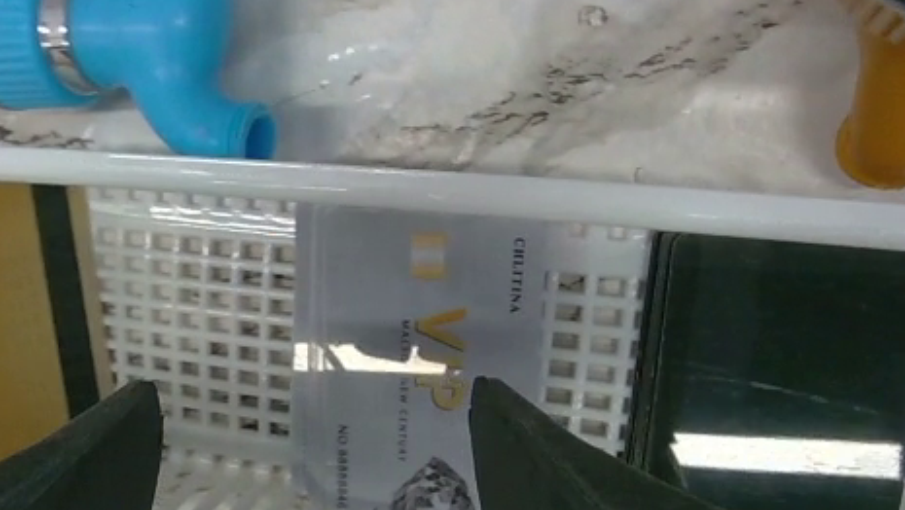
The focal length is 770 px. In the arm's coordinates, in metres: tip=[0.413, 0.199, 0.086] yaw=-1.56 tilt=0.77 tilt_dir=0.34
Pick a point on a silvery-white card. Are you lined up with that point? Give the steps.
Silvery-white card: at (419, 304)
Going straight down, the gripper lands at: (394, 334)
Offset right in the picture ≈ 0.007 m
Offset up in the picture ≈ 0.009 m
Picture right, in the arm's axes = (cos(yaw), sin(yaw)) = (cos(-1.56), sin(-1.56)) = (0.011, -1.000)
Picture up, in the arm's axes = (-sin(yaw), cos(yaw)) = (1.000, 0.011)
Move = offset right · picture right + offset up · picture up = 0.007 · (0.011, -1.000) + 0.009 · (1.000, 0.011) = (0.009, -0.007) m
New position = tip + move = (0.413, 0.199) + (0.009, -0.007) = (0.422, 0.192) m
Length of the move = √(0.009² + (-0.007)²) = 0.011 m
Lined up (within 0.02 m)? 0.011 < 0.02, so yes
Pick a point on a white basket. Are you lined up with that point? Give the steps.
White basket: at (193, 234)
Going straight down, the gripper lands at: (394, 334)
Offset right in the picture ≈ -0.060 m
Offset up in the picture ≈ 0.028 m
Picture right, in the arm's axes = (cos(yaw), sin(yaw)) = (cos(-1.56), sin(-1.56)) = (0.011, -1.000)
Picture up, in the arm's axes = (-sin(yaw), cos(yaw)) = (1.000, 0.011)
Move = offset right · picture right + offset up · picture up = -0.060 · (0.011, -1.000) + 0.028 · (1.000, 0.011) = (0.027, 0.060) m
New position = tip + move = (0.413, 0.199) + (0.027, 0.060) = (0.440, 0.259) m
Length of the move = √(0.027² + 0.060²) = 0.066 m
Lined up (within 0.02 m)? 0.066 ≥ 0.02, so no
